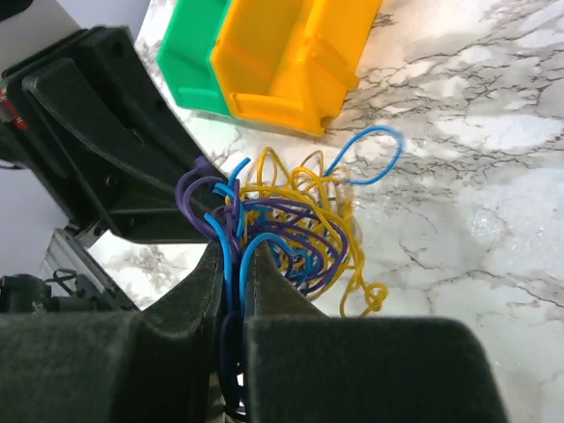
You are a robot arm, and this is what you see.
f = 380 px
How far forward until the jaws are level with the yellow bin located at (309, 39) in centimetres?
=> 18.9
Which way, and how far, should the hand shift sideways to be centered on the yellow bin located at (309, 39) in centimetres?
=> right: 4.6
